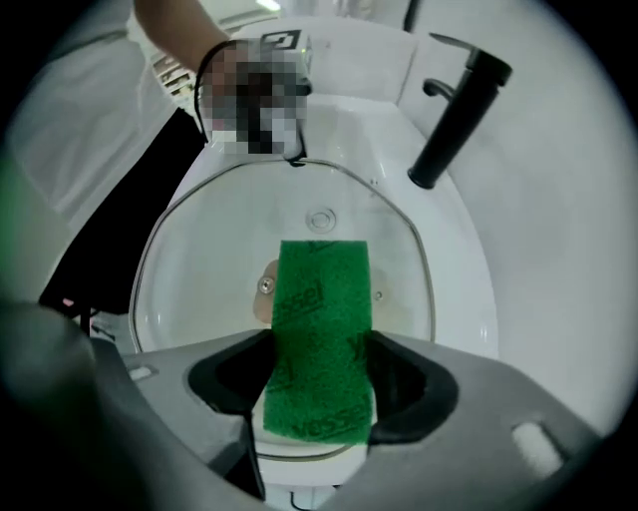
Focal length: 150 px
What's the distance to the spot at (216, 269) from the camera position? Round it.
26 centimetres.

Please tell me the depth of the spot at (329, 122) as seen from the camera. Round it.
30 centimetres.

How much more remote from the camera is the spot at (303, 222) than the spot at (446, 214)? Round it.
14 centimetres.

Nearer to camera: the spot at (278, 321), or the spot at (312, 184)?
The spot at (278, 321).

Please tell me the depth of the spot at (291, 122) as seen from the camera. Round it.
13 centimetres.

